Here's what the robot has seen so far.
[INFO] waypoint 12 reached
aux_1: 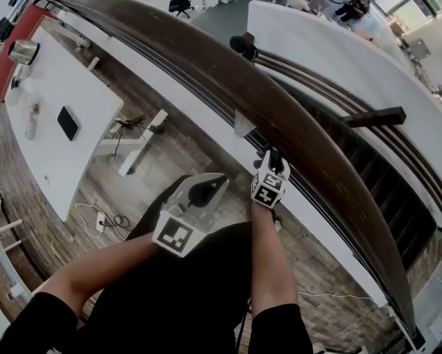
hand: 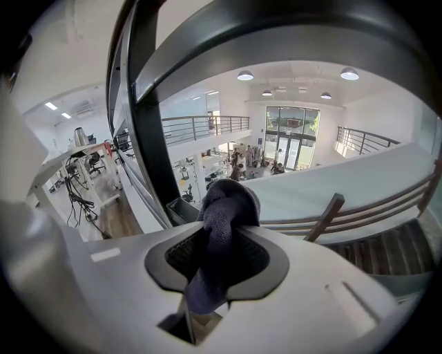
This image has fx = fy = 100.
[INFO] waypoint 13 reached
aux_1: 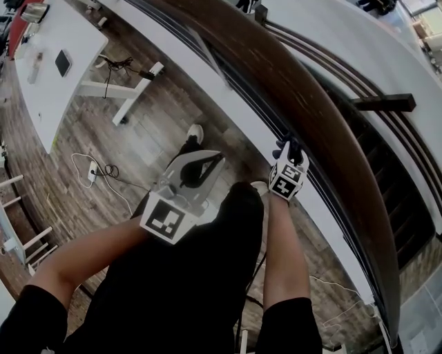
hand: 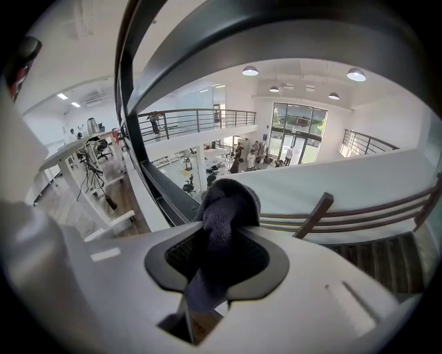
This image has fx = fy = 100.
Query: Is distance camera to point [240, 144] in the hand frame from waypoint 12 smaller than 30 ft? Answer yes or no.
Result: Yes
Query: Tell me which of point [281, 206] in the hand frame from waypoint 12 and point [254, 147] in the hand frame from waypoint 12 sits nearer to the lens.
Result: Point [281, 206] in the hand frame from waypoint 12
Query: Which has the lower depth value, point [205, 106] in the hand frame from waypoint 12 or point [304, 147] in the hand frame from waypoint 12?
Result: Point [205, 106] in the hand frame from waypoint 12
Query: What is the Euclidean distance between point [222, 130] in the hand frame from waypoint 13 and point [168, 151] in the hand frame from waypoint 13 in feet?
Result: 6.7 ft
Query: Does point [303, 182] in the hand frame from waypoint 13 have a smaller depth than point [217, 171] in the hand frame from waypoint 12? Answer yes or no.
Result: Yes
